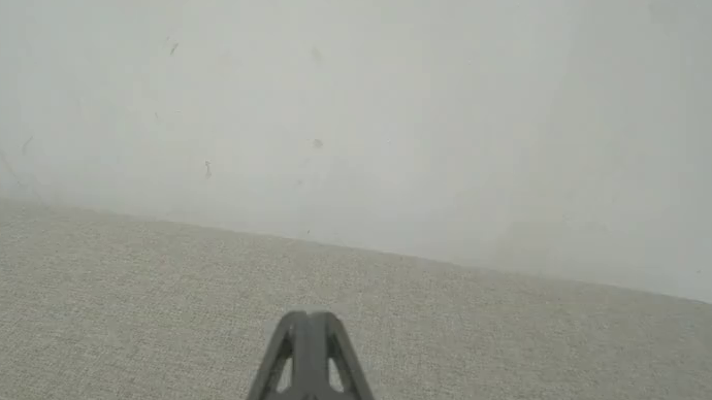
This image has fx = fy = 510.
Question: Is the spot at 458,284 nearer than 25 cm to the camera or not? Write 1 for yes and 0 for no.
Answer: 0

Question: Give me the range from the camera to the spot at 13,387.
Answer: The spot at 13,387 sits about 24.7 cm away.

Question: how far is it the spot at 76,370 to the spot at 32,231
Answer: Somewhere around 19.0 cm.

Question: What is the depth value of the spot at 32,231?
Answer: Looks like 40.1 cm.

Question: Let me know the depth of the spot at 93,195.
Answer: Close to 61.5 cm.

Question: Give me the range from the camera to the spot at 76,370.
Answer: The depth is 26.5 cm.

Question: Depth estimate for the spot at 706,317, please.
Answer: Maybe 44.0 cm.

